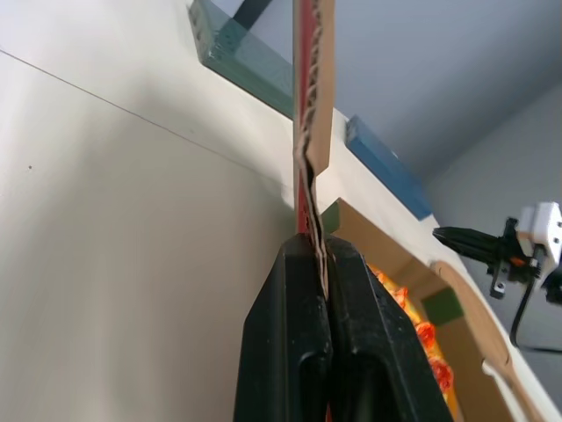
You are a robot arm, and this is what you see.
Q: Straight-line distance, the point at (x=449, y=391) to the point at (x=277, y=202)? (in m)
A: 0.245 m
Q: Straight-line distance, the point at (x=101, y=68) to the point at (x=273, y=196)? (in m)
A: 0.181 m
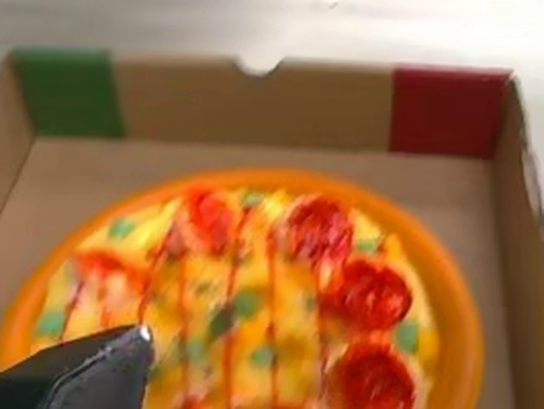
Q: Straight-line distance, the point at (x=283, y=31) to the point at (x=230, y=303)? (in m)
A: 0.201 m
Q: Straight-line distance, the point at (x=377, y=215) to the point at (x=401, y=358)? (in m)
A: 0.070 m
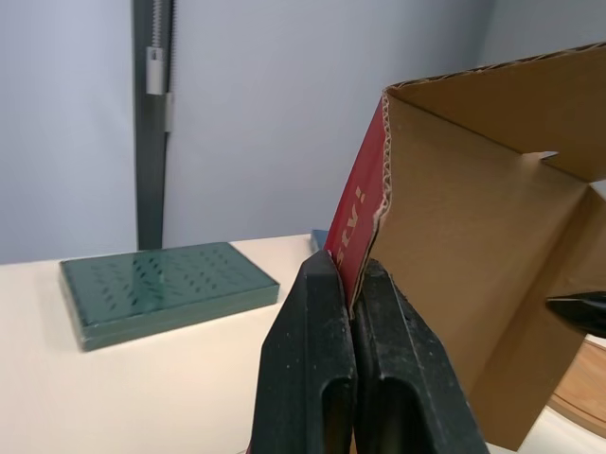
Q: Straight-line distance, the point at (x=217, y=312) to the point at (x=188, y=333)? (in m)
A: 0.043 m
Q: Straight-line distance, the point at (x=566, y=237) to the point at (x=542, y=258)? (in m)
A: 0.020 m
